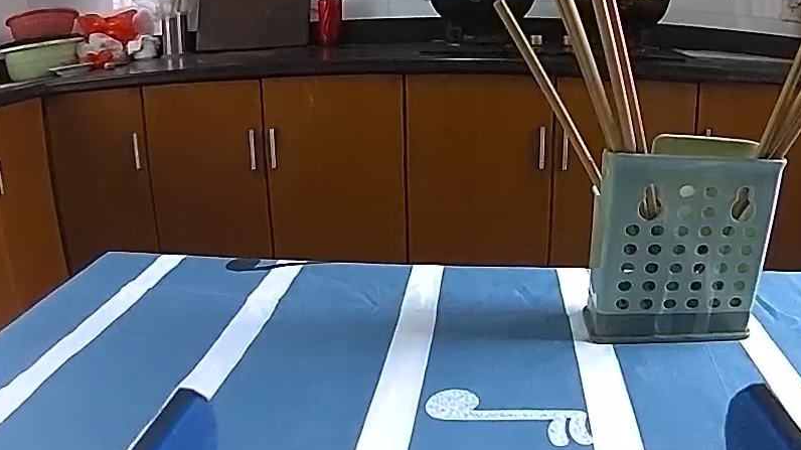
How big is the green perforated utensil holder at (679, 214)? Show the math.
Actual size ≈ 15.5 cm
Opposite edges: (675, 341), (693, 137)
Size in pixels = √((693 − 675)² + (341 − 137)²) = 205 px
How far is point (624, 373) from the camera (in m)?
0.401
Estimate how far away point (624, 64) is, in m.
0.355
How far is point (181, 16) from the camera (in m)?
1.947
